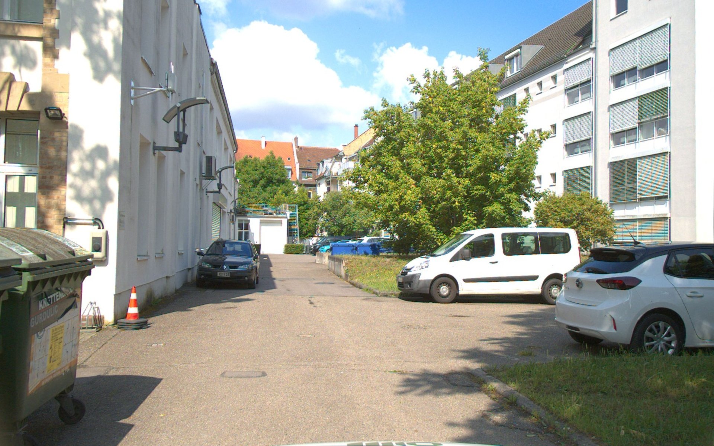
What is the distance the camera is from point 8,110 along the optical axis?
1004cm

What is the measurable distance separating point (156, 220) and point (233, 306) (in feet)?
8.15

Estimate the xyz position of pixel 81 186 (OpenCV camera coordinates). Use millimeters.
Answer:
(-4761, -531, 10154)

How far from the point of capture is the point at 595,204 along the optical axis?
3016 centimetres

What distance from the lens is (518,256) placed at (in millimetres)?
16001

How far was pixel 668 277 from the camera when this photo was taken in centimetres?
771

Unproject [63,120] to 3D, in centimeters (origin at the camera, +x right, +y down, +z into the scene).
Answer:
(-512, -160, 1025)

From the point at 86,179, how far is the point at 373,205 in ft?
56.3

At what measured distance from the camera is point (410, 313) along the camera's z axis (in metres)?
12.3

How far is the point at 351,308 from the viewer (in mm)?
13047

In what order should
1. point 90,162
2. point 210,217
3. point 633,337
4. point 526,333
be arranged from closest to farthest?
point 633,337
point 526,333
point 90,162
point 210,217

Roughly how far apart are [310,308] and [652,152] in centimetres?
2438

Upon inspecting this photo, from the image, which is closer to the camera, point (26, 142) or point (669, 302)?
point (669, 302)

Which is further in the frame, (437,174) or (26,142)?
(437,174)

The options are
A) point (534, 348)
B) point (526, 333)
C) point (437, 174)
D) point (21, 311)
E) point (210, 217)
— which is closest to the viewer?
point (21, 311)

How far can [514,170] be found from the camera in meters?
23.3

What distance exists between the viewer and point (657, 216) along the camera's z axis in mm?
30421

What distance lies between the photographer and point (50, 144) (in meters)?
10.8

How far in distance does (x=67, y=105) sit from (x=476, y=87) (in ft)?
59.0

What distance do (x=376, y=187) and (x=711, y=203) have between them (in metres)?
16.0

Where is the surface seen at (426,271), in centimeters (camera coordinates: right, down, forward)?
(167, 130, 1566)

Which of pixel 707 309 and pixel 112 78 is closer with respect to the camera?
pixel 707 309

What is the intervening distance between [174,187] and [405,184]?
10855mm
